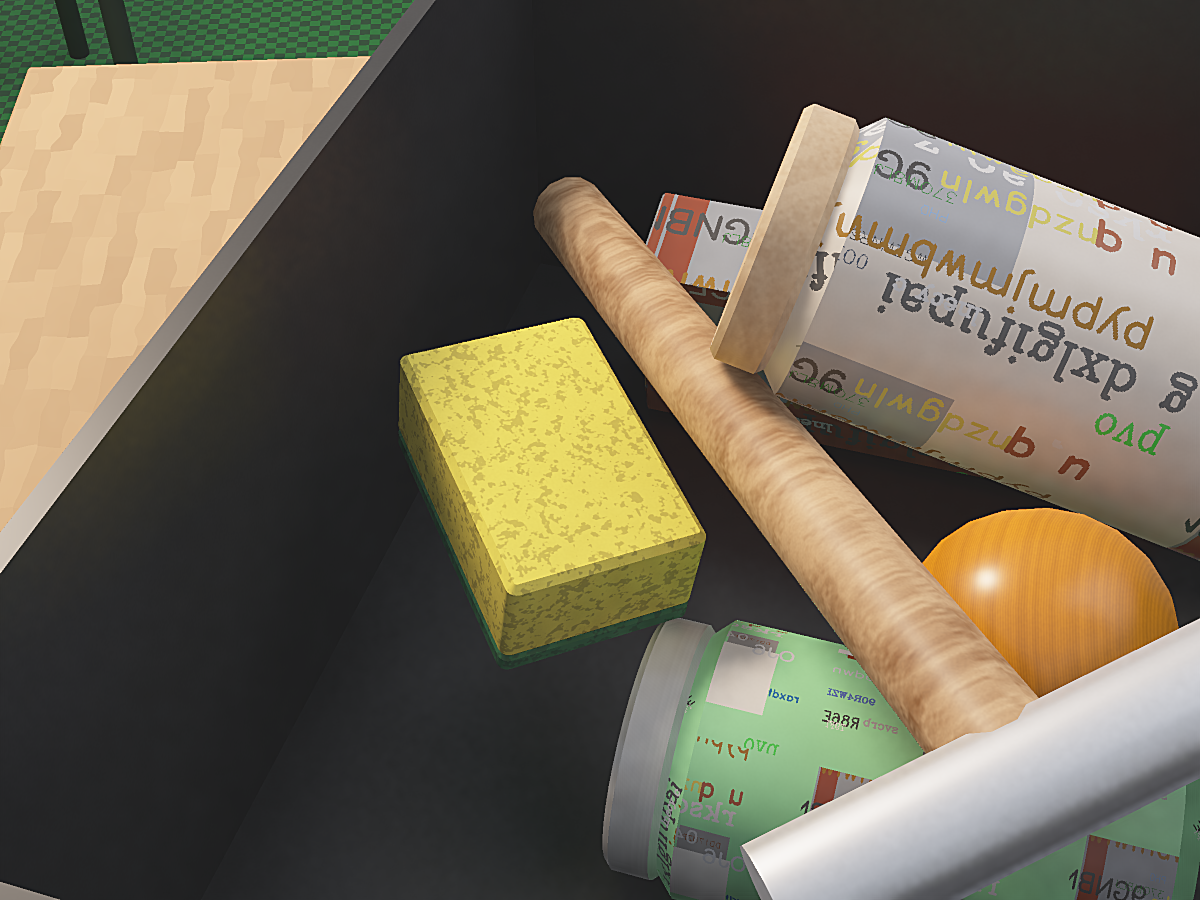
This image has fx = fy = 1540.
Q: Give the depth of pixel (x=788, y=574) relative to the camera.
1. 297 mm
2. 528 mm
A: 2.
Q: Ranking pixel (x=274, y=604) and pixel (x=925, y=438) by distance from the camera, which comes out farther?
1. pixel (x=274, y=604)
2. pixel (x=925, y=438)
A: 1.
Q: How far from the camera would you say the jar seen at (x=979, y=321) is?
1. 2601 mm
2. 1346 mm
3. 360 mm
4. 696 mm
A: 3.
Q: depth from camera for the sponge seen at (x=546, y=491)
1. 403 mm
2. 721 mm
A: 1.
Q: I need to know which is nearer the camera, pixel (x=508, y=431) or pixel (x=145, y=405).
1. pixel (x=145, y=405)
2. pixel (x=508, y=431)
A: 1.
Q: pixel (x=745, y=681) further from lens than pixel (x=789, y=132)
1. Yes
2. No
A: 2.
